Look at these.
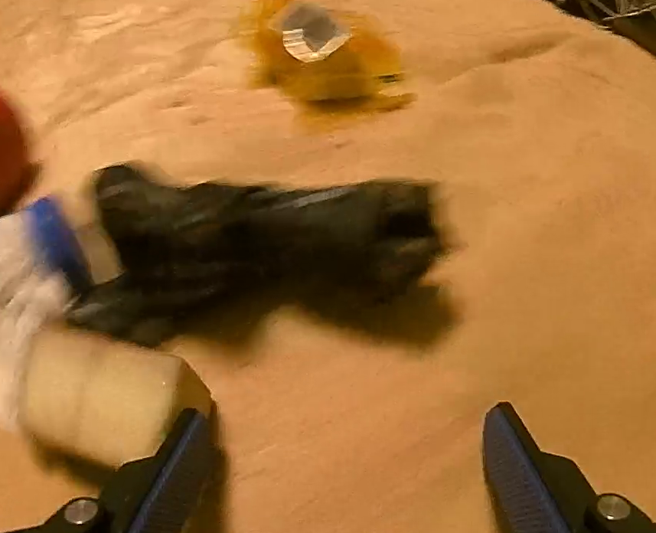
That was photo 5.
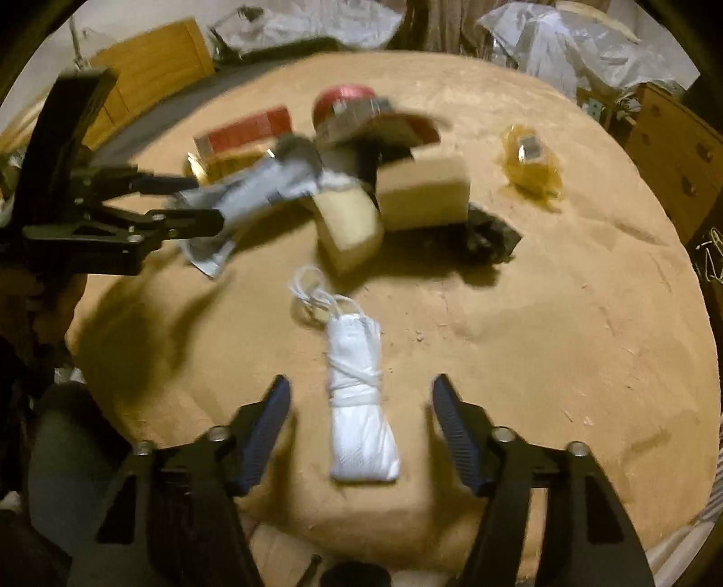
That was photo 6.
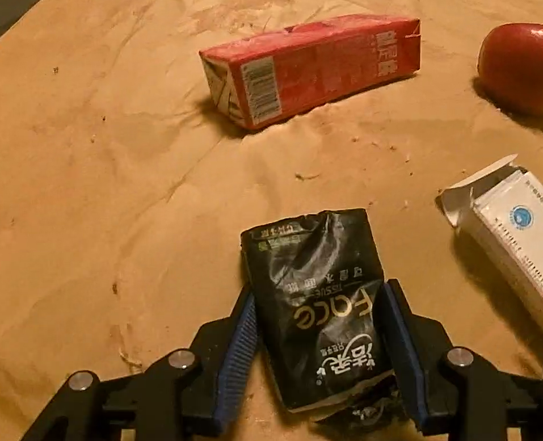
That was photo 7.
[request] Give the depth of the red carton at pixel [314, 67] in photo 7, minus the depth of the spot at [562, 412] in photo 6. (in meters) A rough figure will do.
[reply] 0.06
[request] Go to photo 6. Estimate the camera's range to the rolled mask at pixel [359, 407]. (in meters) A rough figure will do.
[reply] 0.12
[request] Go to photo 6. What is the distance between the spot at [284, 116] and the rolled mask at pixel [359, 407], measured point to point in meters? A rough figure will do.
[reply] 0.33
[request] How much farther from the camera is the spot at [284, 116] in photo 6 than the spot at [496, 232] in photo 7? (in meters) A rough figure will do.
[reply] 0.16
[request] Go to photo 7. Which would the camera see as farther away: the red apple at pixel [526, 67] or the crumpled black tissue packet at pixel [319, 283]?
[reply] red apple
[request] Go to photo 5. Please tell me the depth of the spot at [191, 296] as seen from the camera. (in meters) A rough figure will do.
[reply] 0.13
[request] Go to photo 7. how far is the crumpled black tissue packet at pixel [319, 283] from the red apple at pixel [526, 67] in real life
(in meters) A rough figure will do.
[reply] 0.19
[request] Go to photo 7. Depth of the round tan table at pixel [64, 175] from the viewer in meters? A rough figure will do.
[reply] 0.16
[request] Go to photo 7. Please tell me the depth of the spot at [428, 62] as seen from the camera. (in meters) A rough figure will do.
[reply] 0.22
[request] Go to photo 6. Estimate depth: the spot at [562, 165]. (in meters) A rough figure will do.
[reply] 0.24
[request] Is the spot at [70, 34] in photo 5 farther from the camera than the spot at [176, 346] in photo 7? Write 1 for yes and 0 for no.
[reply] 1
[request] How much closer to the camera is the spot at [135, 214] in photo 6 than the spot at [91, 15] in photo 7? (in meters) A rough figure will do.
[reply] 0.21
